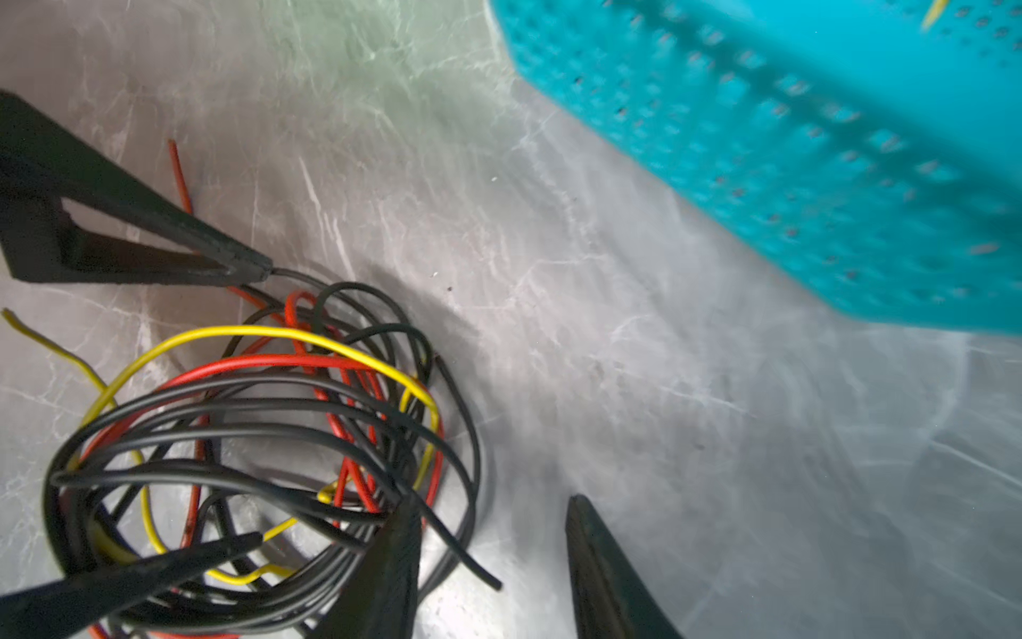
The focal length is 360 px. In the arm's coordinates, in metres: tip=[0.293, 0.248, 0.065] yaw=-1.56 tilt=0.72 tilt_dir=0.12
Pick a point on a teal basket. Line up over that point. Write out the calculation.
Teal basket: pixel (832, 125)
Spot straight below the gripper: (513, 480)
Error right in the picture ≈ 0.077 m
Error up in the picture ≈ 0.084 m
Picture right, in the arm's axes = (cos(yaw), sin(yaw)) = (cos(-1.56), sin(-1.56)) = (0.011, -1.000)
Picture up, in the arm's axes = (-sin(yaw), cos(yaw)) = (1.000, 0.011)
Move = error right · picture right + error up · picture up = 0.077 · (0.011, -1.000) + 0.084 · (1.000, 0.011) = (0.085, -0.076) m
Target = tip + move = (0.293, 0.248) + (0.085, -0.076) = (0.378, 0.172) m
Distance to move = √(0.085² + (-0.076)²) = 0.114 m
Lined up to begin with (within 0.02 m)? 0.114 ≥ 0.02, so no
